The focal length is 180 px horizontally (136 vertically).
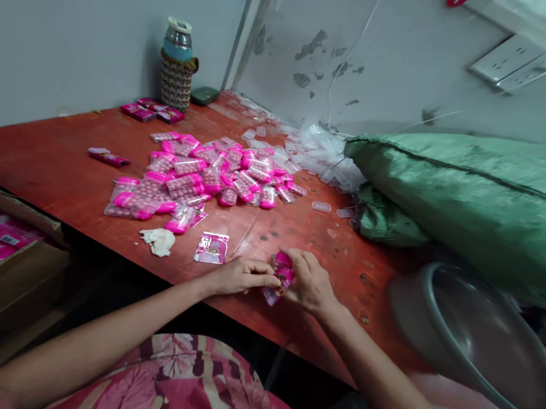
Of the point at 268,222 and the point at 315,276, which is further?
the point at 268,222

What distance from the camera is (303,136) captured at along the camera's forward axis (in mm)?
771

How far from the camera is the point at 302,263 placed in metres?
0.279

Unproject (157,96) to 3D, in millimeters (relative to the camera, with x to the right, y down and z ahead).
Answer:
(-348, -437, 486)

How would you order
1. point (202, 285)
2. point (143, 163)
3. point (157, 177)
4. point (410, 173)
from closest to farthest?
point (202, 285) < point (157, 177) < point (143, 163) < point (410, 173)

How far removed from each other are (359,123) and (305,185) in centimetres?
47.0

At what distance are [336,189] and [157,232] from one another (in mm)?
583

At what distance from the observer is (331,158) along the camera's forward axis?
736 millimetres

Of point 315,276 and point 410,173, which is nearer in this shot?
point 315,276

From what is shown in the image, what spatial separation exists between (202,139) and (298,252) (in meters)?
0.487

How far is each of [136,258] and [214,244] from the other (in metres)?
0.130

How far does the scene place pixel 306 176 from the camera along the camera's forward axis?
634 mm

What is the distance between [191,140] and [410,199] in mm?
590

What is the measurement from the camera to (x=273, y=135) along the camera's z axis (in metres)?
0.690

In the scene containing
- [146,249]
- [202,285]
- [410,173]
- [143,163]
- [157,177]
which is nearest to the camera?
[202,285]

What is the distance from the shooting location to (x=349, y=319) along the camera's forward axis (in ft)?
0.923

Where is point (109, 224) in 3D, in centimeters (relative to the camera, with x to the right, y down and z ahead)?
(-28.1, 4.7, 26.9)

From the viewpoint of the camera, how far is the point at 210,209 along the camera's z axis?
0.378m

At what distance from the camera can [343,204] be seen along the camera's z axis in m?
0.623

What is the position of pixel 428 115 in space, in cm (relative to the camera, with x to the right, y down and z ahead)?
(53.2, -41.2, 69.2)

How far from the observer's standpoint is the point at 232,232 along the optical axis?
0.365 meters

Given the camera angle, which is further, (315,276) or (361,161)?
(361,161)

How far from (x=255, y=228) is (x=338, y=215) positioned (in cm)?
29.3
